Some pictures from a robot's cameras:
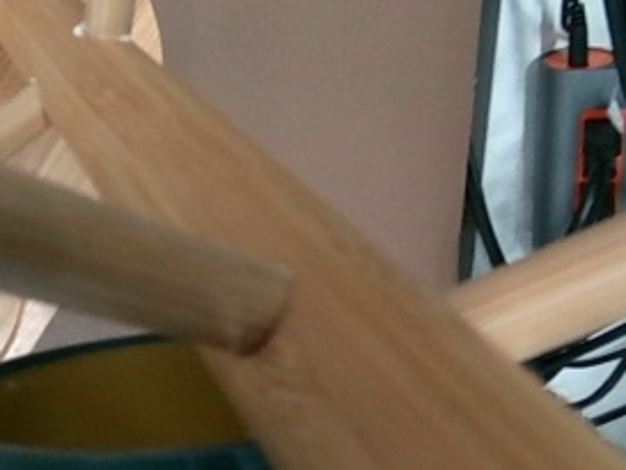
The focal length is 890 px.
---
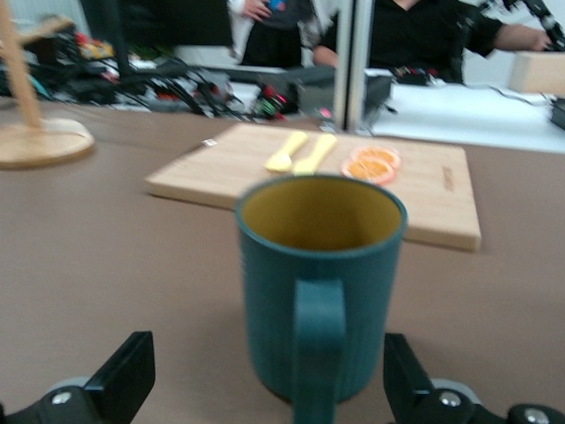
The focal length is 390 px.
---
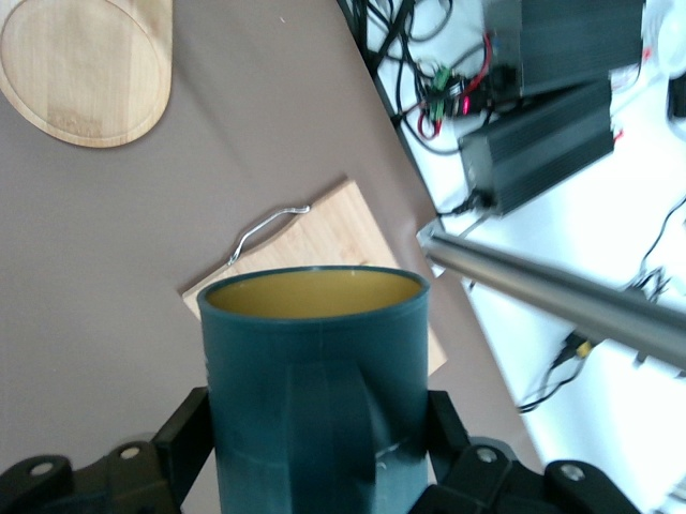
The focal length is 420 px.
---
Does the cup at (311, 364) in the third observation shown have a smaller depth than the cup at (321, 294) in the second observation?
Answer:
Yep
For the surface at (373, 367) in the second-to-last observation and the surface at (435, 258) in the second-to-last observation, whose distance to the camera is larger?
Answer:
The surface at (435, 258) in the second-to-last observation
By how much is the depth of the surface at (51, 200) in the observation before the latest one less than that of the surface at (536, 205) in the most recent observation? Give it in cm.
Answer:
27.3 cm
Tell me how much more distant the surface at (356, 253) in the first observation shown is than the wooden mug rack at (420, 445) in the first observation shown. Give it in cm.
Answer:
About 2.5 cm
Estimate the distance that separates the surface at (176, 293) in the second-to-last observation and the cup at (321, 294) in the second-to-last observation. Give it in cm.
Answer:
About 15.6 cm
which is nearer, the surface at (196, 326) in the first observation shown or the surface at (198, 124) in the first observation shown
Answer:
The surface at (196, 326) in the first observation shown
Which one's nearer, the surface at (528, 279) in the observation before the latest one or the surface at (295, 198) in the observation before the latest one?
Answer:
The surface at (295, 198) in the observation before the latest one
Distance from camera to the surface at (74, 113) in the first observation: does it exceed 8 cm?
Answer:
Yep
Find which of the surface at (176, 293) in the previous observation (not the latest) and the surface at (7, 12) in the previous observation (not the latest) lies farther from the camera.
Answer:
The surface at (7, 12) in the previous observation (not the latest)
